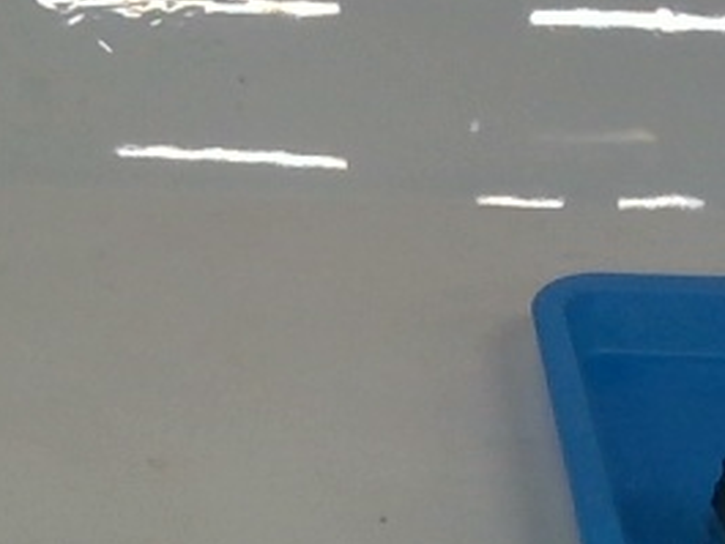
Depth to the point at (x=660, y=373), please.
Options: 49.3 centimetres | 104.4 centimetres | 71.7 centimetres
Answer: 49.3 centimetres
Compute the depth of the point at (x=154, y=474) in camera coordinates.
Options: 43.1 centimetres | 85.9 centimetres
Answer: 43.1 centimetres
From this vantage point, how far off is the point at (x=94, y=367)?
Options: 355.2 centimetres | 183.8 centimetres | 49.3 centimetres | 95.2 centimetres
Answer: 49.3 centimetres
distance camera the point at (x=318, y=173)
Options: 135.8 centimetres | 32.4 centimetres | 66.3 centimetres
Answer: 66.3 centimetres
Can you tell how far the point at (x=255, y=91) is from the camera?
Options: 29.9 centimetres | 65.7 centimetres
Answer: 65.7 centimetres
